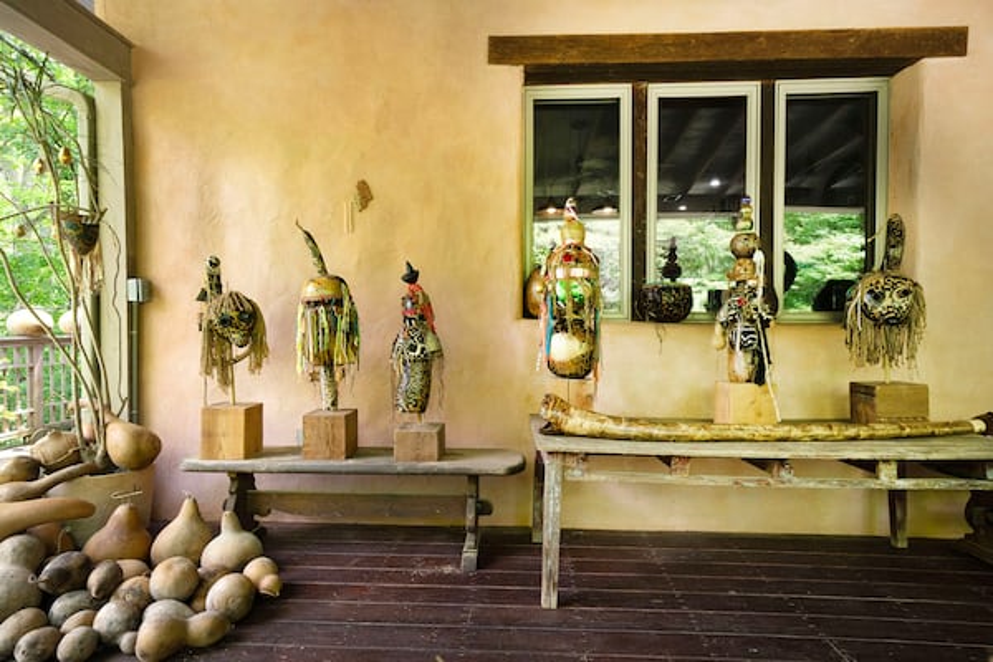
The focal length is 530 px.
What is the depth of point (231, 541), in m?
2.323
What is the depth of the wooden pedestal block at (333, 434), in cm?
260.4
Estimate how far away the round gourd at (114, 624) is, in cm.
187.5
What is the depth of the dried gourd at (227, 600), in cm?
203.9
